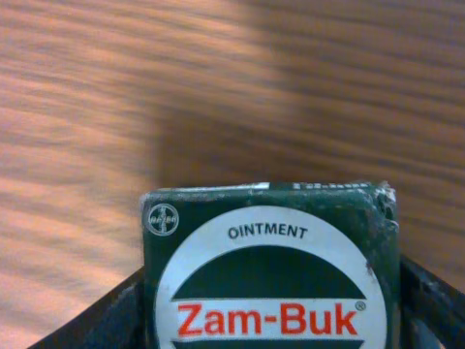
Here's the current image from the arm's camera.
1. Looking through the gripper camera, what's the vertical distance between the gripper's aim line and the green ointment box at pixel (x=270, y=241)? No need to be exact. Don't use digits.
up: twenty-seven millimetres
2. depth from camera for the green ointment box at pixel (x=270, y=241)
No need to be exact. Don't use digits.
seventy-two millimetres
